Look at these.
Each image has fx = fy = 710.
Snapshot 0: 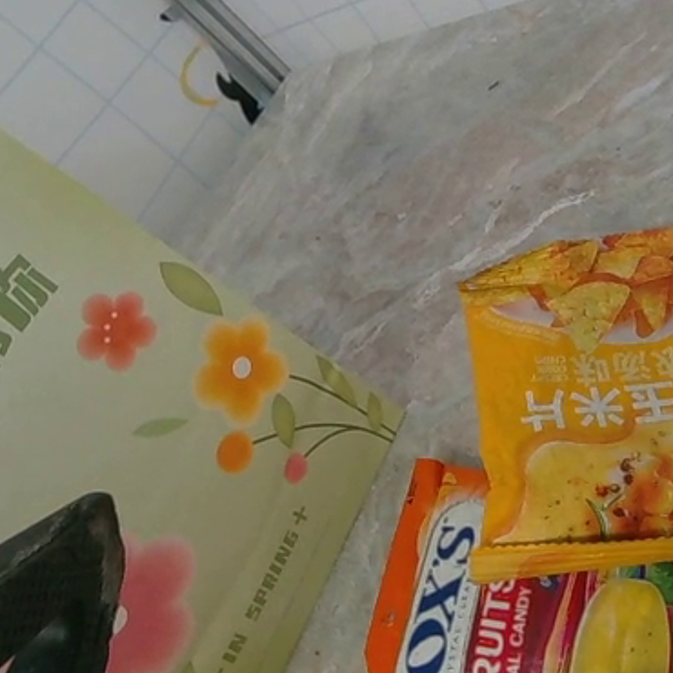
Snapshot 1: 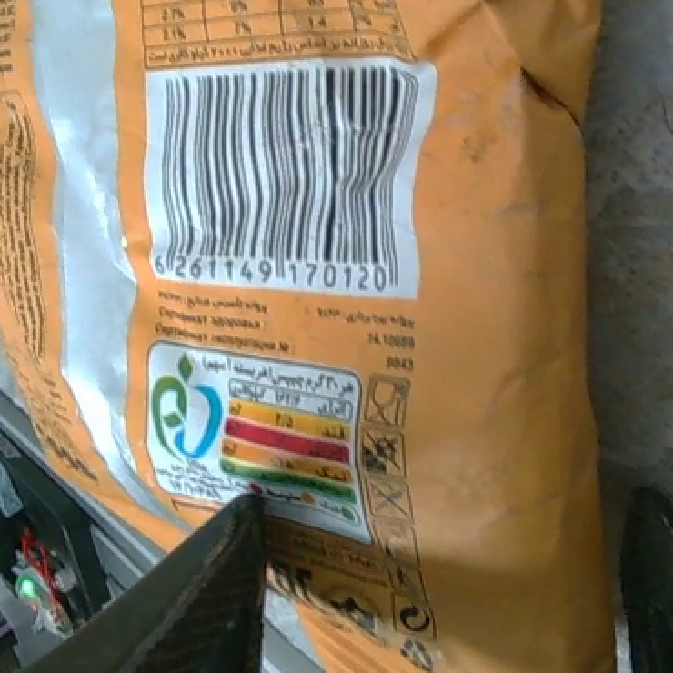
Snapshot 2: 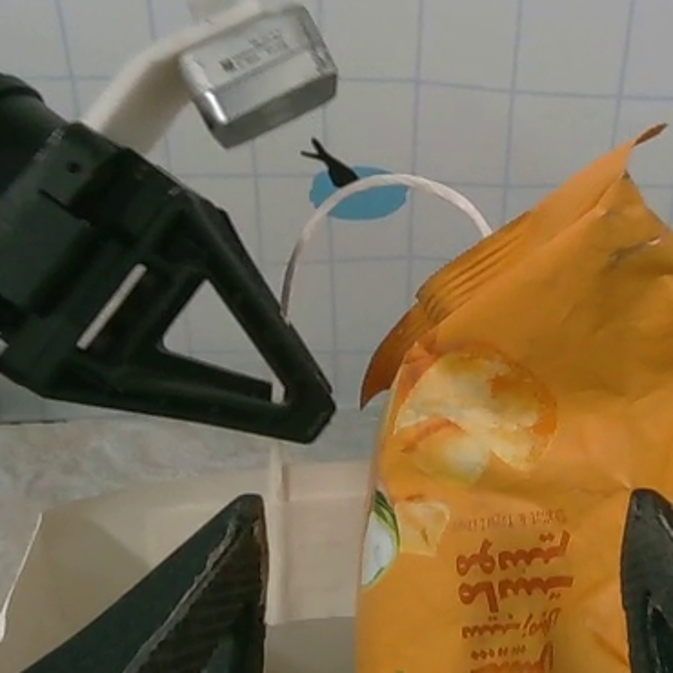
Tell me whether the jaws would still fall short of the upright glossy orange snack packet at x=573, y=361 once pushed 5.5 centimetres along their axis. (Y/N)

N.

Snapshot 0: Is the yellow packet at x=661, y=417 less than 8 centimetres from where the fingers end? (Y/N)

N.

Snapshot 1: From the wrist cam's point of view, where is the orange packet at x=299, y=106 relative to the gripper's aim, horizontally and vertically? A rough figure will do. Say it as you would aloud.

Left by two centimetres and up by five centimetres.

